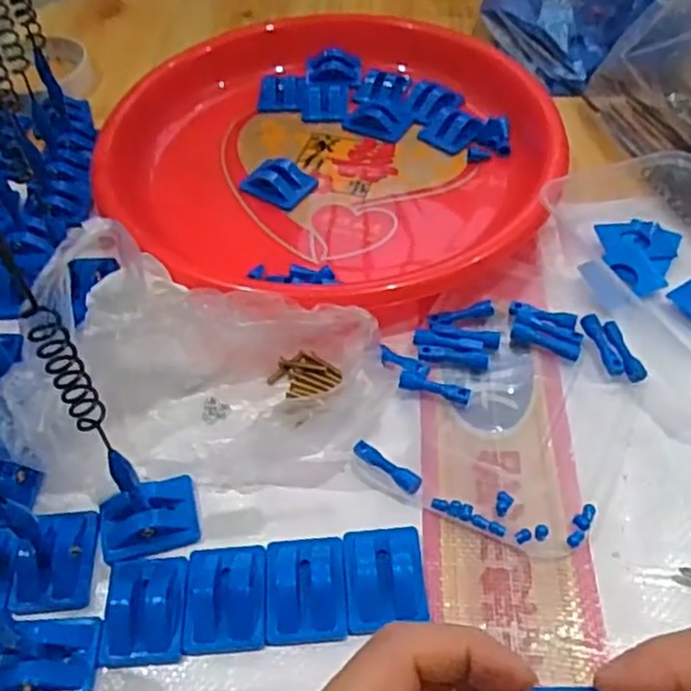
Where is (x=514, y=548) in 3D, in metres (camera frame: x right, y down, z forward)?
(0.075, 0.090, 0.314)

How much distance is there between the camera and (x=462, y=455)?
346mm

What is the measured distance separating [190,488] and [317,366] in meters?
0.09

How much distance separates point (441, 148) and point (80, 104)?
0.954ft

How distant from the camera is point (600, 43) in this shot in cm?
52.7

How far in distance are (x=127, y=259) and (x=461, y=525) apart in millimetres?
209

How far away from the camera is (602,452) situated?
346mm

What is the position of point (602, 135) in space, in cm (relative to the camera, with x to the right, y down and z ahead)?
(18.6, -15.2, 51.5)

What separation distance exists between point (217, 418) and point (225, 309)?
61 millimetres

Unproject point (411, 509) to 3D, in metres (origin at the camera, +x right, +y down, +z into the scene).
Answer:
(0.031, 0.076, 0.331)

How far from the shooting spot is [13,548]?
0.32 meters

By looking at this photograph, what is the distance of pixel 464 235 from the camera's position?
439 millimetres

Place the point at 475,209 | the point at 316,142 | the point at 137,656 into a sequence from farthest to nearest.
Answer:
1. the point at 316,142
2. the point at 475,209
3. the point at 137,656

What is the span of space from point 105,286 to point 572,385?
255 mm

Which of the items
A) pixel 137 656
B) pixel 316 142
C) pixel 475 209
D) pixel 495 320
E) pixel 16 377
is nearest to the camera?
pixel 137 656

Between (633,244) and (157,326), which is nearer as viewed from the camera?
(157,326)

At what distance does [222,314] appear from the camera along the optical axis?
34.6 cm

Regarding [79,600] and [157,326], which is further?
[157,326]

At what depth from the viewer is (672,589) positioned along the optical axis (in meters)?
0.30

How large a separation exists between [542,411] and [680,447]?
67 millimetres

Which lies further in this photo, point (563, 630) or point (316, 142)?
point (316, 142)

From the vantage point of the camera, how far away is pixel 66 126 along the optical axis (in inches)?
19.95

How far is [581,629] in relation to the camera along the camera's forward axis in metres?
0.29
